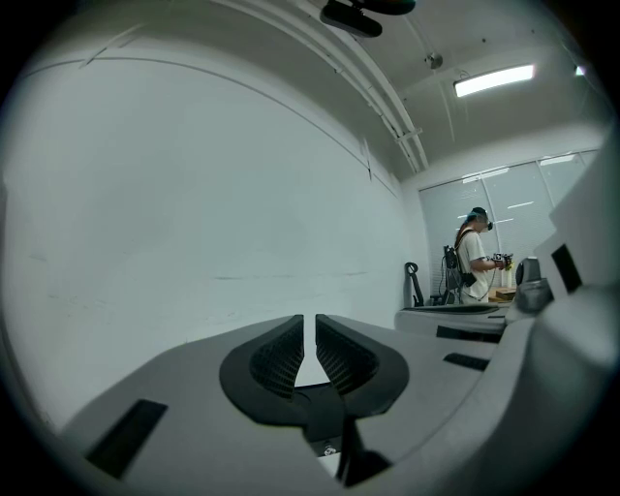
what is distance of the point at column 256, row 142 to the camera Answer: The point at column 256, row 142 sits about 56.9 cm away.
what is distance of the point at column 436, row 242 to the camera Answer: The point at column 436, row 242 sits about 190.6 cm away.
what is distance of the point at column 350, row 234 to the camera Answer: The point at column 350, row 234 sits about 94.3 cm away.
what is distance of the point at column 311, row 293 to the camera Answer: The point at column 311, row 293 sits about 67.0 cm away.
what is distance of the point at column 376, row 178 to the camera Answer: The point at column 376, row 178 sits about 148.0 cm away.
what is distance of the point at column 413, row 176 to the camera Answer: The point at column 413, row 176 sits about 219.4 cm away.
